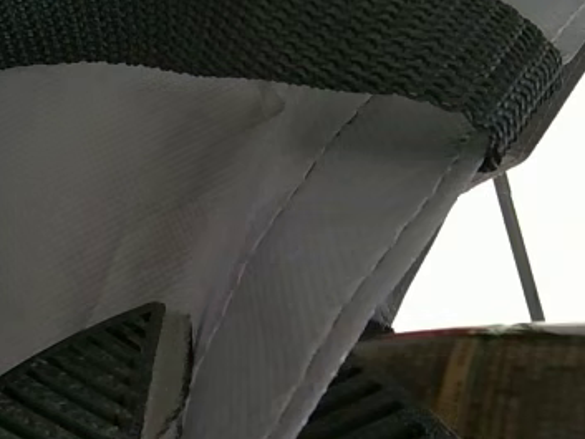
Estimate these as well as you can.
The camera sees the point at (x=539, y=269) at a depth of 21.2 inches.
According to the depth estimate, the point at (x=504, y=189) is 21.1 inches from the camera.
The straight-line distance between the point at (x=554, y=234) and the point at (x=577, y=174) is 2.6 inches.
